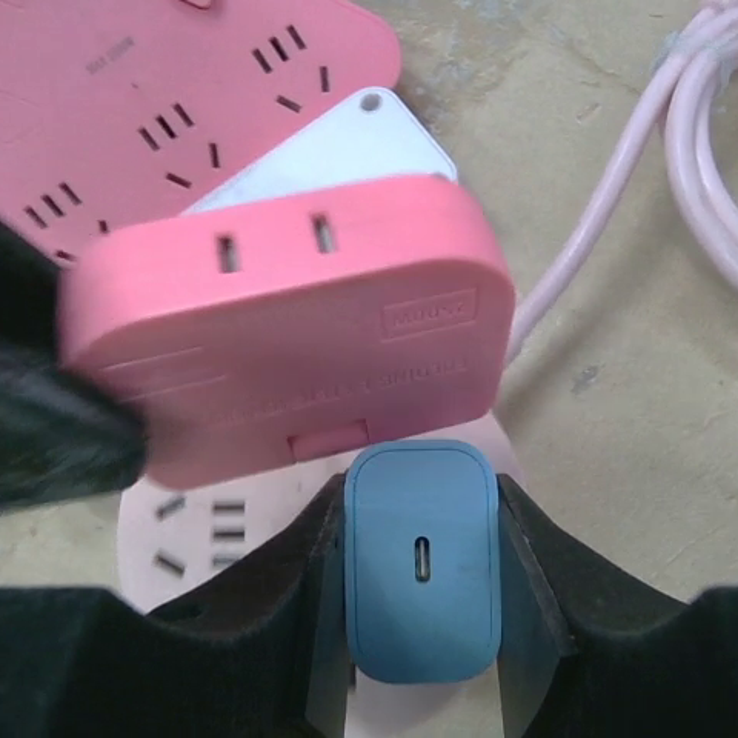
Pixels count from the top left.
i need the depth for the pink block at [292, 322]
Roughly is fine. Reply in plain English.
The depth of the pink block at [292, 322] is 3 inches.
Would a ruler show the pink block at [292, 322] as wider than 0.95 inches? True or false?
True.
